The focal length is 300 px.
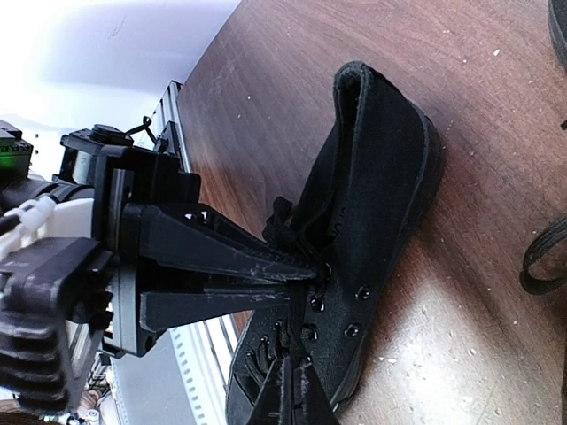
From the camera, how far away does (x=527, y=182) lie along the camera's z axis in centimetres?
11.7

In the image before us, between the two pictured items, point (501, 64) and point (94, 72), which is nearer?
point (501, 64)

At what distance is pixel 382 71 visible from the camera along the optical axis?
0.189 m

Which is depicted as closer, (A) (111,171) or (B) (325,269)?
(A) (111,171)

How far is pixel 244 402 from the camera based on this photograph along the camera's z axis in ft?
0.550

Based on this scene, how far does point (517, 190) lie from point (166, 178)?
0.182 m

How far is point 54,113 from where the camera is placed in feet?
1.481

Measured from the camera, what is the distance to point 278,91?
266 mm

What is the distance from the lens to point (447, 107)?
0.153 metres

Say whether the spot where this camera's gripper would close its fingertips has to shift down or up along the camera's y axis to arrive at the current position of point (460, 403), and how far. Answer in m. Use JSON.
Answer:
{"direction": "down", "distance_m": 0.048}

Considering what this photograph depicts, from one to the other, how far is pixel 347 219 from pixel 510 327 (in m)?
0.101

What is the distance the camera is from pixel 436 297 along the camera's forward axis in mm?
144

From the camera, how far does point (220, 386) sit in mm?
258

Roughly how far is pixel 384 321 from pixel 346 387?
44mm

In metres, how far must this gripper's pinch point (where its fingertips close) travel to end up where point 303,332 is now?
0.055

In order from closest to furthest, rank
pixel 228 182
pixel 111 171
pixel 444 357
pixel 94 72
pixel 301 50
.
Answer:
pixel 111 171, pixel 444 357, pixel 301 50, pixel 228 182, pixel 94 72

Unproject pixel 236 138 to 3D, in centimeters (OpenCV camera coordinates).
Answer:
(-5.2, -7.4, 30.1)

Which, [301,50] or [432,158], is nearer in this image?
[432,158]

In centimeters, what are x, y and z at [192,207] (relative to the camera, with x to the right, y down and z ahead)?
(-4.9, -0.2, 15.0)

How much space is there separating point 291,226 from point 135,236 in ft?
0.282

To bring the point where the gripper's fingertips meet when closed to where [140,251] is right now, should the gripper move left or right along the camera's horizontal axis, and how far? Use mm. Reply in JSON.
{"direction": "left", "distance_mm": 62}

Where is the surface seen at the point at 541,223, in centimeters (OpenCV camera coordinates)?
(12.3, 0.6, 11.0)

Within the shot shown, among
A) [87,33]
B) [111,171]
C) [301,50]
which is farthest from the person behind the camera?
[87,33]

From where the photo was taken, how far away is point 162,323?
116 millimetres

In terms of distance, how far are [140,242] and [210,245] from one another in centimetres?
2.9

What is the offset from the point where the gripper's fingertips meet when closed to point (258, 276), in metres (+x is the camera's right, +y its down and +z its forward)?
(-0.014, -0.026, 0.034)

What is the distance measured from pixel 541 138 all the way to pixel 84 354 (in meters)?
0.209
